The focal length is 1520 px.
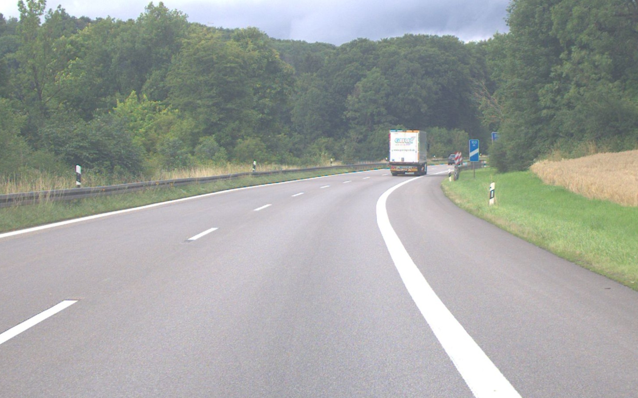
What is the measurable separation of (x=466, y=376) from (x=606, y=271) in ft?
35.3

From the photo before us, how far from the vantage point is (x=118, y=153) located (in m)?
59.8

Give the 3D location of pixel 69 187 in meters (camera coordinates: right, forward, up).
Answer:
(-7.23, 44.26, 0.35)

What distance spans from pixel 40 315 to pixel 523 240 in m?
15.7

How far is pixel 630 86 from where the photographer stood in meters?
79.3

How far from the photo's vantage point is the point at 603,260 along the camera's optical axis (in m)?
23.0

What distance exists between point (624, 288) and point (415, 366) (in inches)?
304

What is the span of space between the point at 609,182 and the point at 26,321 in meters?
44.1

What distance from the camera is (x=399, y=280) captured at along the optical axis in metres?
19.6

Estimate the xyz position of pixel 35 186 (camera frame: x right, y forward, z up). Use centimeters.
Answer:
(-737, 3968, 33)

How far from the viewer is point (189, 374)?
1096 centimetres

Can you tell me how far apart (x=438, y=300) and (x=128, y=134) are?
46.7 metres

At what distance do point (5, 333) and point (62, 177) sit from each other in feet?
109

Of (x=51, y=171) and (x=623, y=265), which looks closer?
(x=623, y=265)

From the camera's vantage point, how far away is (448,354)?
12250 mm

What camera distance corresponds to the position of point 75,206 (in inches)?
1537

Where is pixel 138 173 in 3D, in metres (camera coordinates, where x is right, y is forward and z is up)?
(-7.21, 60.75, 1.00)

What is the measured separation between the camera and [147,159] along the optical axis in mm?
62012

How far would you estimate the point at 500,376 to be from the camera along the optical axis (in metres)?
11.0
